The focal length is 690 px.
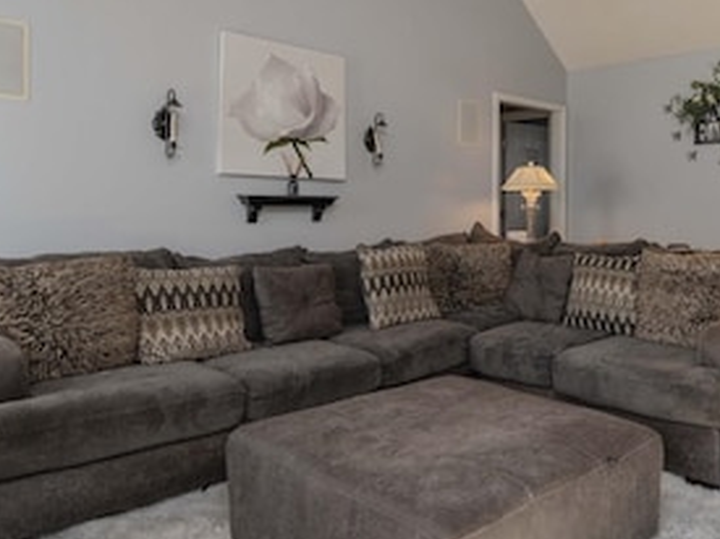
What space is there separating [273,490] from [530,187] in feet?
11.0

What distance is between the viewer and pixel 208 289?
3.53 metres

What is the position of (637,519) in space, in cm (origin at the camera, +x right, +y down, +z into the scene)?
(90, 80, 212)

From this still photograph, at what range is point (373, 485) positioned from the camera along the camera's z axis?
1.87 metres

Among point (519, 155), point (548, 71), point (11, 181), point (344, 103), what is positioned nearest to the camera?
point (11, 181)

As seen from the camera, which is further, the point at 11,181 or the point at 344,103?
the point at 344,103

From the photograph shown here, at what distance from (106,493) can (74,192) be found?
154cm

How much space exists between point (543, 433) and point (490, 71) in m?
3.80

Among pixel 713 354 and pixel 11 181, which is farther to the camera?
pixel 11 181

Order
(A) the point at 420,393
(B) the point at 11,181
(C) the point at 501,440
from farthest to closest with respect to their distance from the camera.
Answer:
(B) the point at 11,181, (A) the point at 420,393, (C) the point at 501,440

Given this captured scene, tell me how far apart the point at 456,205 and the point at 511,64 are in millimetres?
1330

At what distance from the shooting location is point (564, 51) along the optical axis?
5649 millimetres

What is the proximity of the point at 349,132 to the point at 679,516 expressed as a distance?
3.06m

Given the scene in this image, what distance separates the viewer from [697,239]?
5.00m

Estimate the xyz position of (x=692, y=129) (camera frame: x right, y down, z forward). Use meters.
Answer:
(2.64, -1.11, 4.97)

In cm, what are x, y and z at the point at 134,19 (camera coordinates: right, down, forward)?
(-108, -128, 378)

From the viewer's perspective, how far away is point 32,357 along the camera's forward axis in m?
3.07

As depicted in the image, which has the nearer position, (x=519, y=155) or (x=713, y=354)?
(x=713, y=354)

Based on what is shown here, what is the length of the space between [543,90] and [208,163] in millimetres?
3027

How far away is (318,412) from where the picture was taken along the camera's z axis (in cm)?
249

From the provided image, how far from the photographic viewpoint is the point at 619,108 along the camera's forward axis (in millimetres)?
5484

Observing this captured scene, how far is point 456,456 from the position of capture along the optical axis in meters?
1.97

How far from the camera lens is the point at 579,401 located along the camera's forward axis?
3095 mm
